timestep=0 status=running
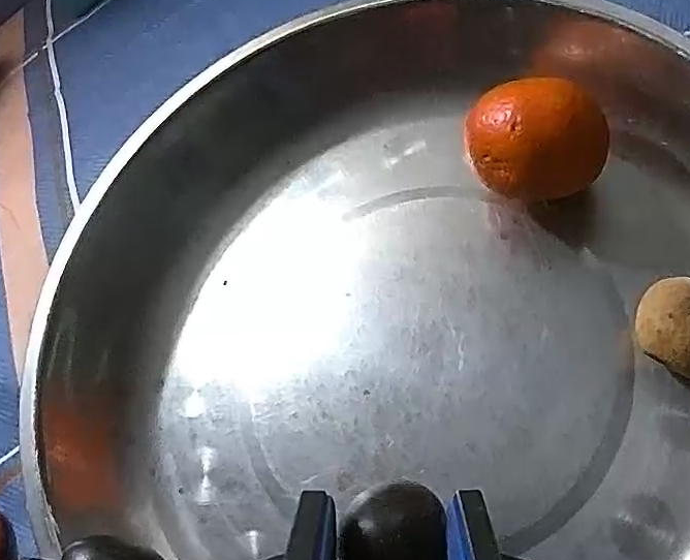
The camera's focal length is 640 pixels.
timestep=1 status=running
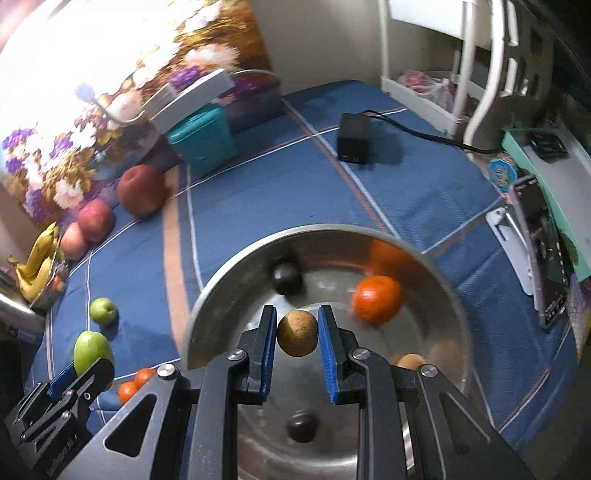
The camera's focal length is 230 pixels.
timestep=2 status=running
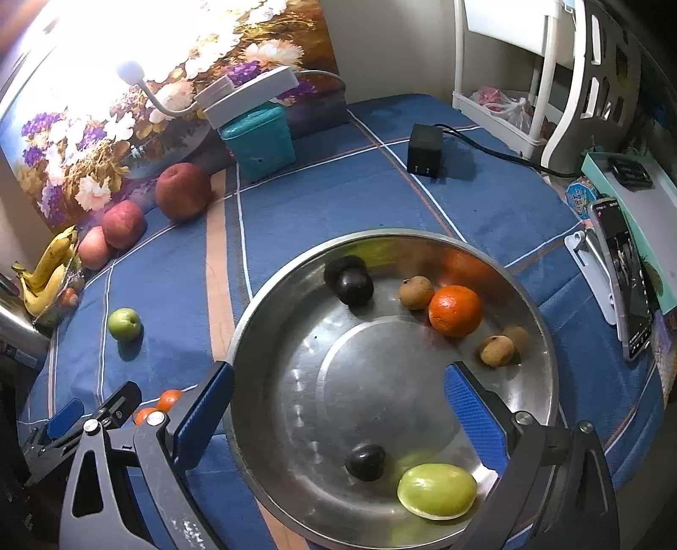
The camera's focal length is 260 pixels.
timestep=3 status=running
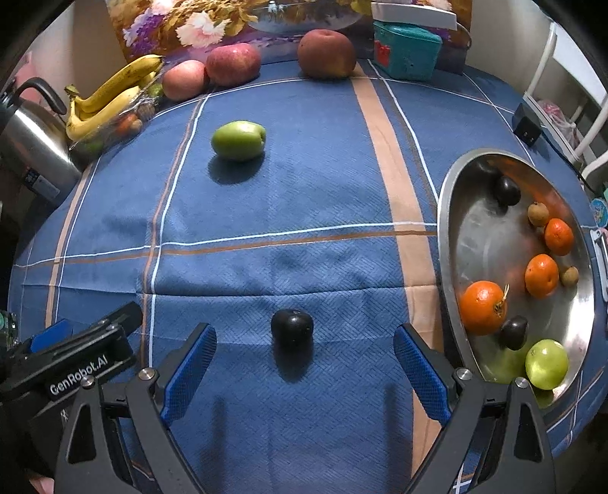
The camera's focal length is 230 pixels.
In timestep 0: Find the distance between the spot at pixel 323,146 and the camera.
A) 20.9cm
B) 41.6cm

A)

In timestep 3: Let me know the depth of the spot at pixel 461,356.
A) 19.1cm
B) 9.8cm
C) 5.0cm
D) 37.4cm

B)

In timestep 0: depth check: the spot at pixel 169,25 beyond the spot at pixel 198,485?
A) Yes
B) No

A)

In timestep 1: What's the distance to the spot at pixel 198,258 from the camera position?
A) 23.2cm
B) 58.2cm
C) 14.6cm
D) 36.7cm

A)

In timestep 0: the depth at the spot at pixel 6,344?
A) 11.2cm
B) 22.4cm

B)

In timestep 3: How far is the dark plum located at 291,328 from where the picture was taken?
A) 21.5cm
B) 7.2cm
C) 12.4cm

C)

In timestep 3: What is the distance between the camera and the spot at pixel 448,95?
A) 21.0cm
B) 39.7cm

A)

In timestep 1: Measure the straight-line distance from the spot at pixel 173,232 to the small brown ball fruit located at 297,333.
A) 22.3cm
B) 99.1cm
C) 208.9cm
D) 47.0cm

A)

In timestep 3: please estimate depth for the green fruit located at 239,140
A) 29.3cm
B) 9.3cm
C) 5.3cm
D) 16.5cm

D)

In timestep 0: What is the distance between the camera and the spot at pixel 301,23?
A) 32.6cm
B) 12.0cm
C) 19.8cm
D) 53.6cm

C)

